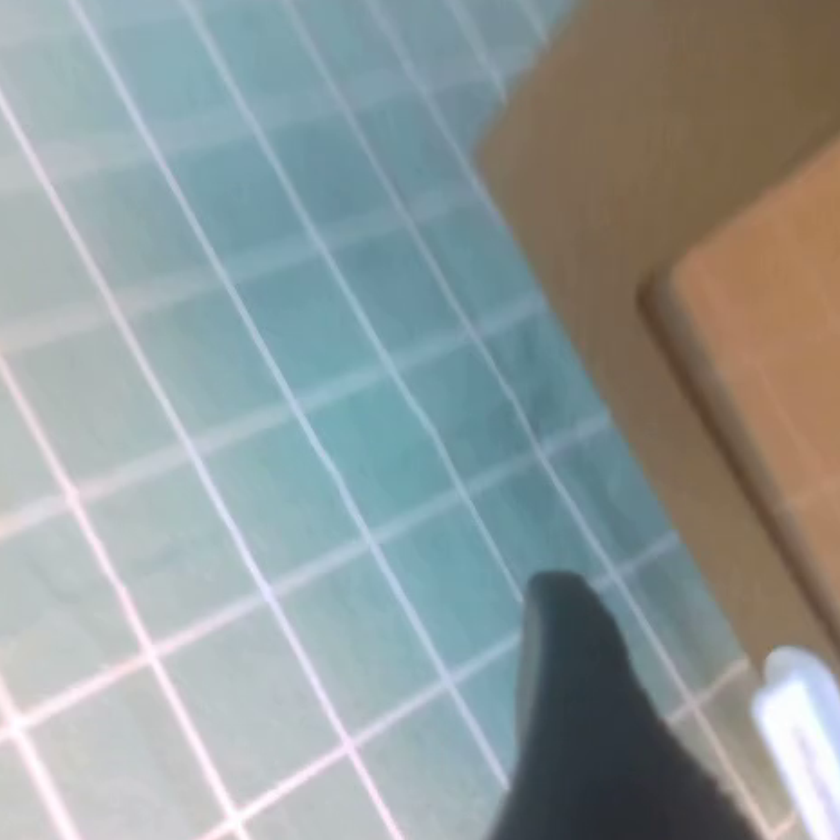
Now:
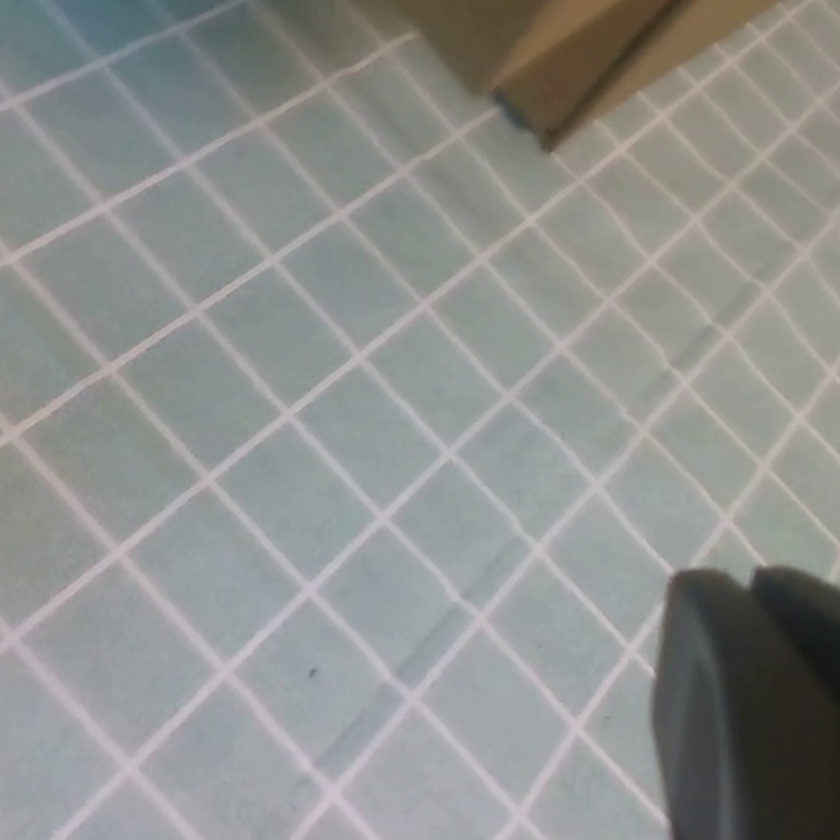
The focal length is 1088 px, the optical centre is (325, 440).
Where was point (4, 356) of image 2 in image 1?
out of view
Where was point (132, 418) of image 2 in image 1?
out of view
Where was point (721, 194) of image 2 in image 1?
out of view
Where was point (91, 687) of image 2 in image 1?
out of view
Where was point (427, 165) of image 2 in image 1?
out of view
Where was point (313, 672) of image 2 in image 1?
out of view
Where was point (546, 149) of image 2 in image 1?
out of view
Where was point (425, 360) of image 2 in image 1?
out of view
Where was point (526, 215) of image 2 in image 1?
out of view
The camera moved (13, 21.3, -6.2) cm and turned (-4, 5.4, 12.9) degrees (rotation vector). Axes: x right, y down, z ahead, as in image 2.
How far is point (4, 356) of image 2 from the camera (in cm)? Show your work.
Match in image 1: out of view, so can't triangulate
Depth ≈ 33.5 cm
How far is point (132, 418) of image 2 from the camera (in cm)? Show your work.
Match in image 1: out of view, so can't triangulate
Depth ≈ 34.4 cm
